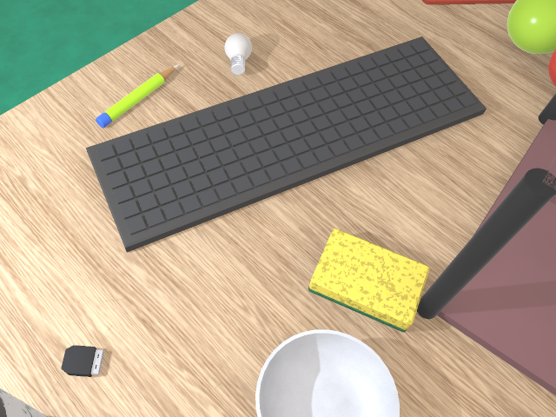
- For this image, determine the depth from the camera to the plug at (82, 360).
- It's about 44.8 cm away.
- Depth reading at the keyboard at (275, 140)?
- The keyboard at (275, 140) sits about 57.4 cm away.
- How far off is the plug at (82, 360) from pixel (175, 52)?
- It's about 38.6 cm.
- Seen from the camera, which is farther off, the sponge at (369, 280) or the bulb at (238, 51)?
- It would be the bulb.
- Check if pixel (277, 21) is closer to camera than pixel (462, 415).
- No
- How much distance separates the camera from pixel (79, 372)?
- It's roughly 44.3 cm from the lens.
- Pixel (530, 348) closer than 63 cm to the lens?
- Yes
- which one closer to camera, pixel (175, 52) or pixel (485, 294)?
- Pixel (485, 294) sits closer.
